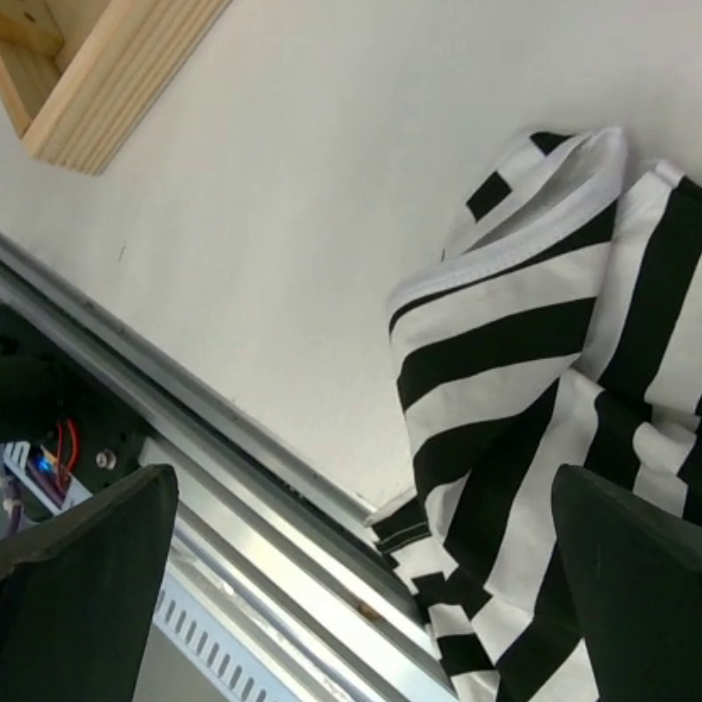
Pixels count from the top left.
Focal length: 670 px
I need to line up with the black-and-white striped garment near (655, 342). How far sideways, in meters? Best guess: 0.106 meters to the right.
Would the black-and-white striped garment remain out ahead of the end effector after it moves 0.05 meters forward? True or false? true
